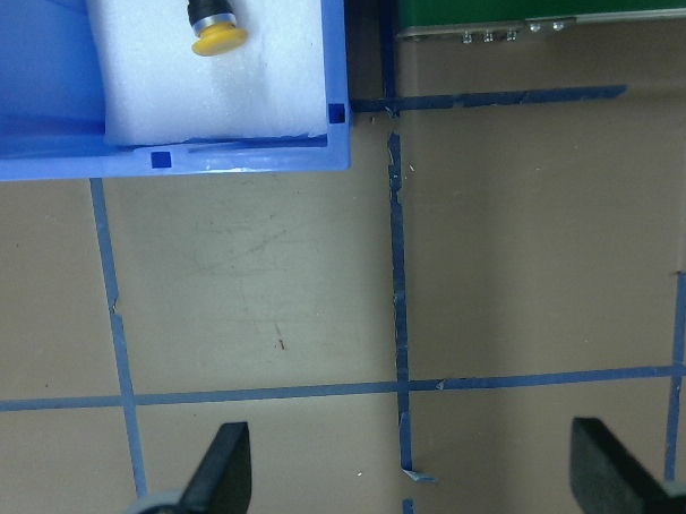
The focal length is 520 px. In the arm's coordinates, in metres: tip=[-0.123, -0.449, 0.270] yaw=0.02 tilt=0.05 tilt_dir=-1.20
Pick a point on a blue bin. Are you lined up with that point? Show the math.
Blue bin: at (51, 103)
Going straight down, the gripper lands at: (377, 260)
Gap right in the picture ≈ -0.205 m
Gap up in the picture ≈ 0.122 m
Picture right, in the arm's axes = (cos(yaw), sin(yaw)) = (cos(0.02), sin(0.02)) = (1.000, 0.020)
Picture up, in the arm's axes = (-sin(yaw), cos(yaw)) = (-0.020, 1.000)
Move = gap right × picture right + gap up × picture up = -0.205 × (1.000, 0.020) + 0.122 × (-0.020, 1.000) = (-0.207, 0.118) m
New position = tip + move = (-0.123, -0.449) + (-0.207, 0.118) = (-0.330, -0.331) m
Distance to move = √((-0.207)² + 0.118²) = 0.238 m
Lined up (within 0.02 m)? 0.238 ≥ 0.02, so no
